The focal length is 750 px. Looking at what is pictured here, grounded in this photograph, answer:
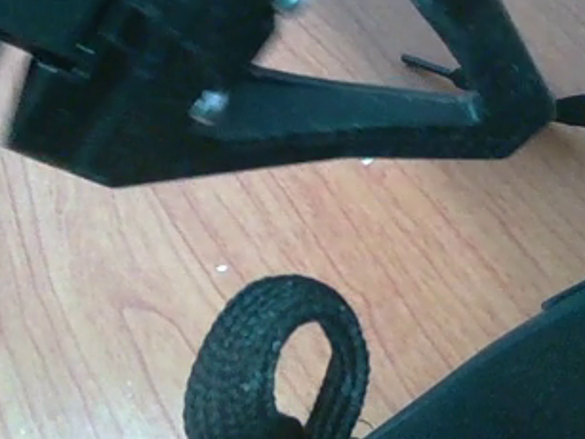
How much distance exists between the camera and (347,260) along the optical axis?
7.62 inches

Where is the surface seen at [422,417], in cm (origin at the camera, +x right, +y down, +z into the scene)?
(2.4, 3.7, 14.1)

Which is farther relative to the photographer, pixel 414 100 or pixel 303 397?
pixel 303 397

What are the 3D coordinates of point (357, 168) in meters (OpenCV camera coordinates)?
(0.018, -0.014, 0.204)

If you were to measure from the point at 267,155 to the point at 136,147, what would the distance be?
22 millimetres

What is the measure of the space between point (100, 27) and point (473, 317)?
0.116 m

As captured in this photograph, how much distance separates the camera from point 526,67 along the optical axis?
0.402ft

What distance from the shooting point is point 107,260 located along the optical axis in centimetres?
21.7

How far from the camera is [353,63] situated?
0.221 metres

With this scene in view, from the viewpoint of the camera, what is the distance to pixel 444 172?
19.6 centimetres

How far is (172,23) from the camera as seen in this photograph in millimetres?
94

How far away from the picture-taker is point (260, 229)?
0.674 ft

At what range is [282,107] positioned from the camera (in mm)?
121

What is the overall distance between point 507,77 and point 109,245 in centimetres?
13.5

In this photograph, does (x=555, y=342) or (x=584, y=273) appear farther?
(x=584, y=273)

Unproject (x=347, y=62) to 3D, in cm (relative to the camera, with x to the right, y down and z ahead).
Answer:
(1.6, -4.7, 22.2)

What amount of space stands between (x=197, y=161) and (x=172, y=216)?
0.101 metres

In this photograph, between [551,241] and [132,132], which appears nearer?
[132,132]

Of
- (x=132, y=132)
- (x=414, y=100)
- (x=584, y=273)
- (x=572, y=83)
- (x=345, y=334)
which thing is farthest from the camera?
(x=572, y=83)

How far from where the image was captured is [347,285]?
0.624ft

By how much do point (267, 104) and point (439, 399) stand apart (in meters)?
0.065

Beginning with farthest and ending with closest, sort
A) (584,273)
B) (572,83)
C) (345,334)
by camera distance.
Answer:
(572,83) > (584,273) > (345,334)

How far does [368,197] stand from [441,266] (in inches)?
1.11
